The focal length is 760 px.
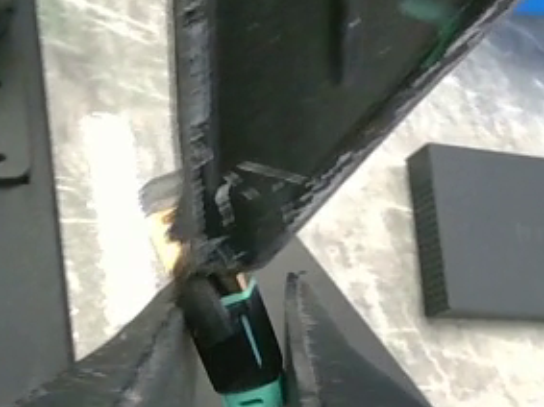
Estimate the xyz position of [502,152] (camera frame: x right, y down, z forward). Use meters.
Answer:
(0.141, -0.031, 0.463)

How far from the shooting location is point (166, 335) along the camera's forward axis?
0.112 m

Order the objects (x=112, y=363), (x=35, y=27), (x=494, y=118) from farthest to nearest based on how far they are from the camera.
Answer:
1. (x=494, y=118)
2. (x=35, y=27)
3. (x=112, y=363)

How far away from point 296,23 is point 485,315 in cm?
35.6

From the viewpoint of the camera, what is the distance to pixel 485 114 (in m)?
0.503

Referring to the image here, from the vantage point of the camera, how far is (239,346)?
0.424ft

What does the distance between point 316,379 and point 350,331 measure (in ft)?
1.035

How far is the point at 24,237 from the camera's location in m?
0.361

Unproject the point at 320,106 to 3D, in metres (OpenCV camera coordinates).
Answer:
(0.007, -0.014, 0.110)

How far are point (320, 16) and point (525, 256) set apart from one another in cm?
37.0

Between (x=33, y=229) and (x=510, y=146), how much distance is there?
31.0 cm

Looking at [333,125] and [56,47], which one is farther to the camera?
[56,47]

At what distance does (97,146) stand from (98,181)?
1.9 centimetres

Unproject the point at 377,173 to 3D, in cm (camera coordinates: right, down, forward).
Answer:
(6.3, -1.8, 45.3)

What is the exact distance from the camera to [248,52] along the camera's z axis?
0.106 meters

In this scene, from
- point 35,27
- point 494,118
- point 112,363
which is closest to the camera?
point 112,363

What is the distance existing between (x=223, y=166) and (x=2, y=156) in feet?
0.920

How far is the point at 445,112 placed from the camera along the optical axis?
490 mm

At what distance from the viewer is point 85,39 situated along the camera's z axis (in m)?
0.410

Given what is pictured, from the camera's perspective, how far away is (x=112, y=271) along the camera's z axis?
37.4cm

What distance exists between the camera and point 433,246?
1.408ft

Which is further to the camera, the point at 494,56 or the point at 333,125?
the point at 494,56
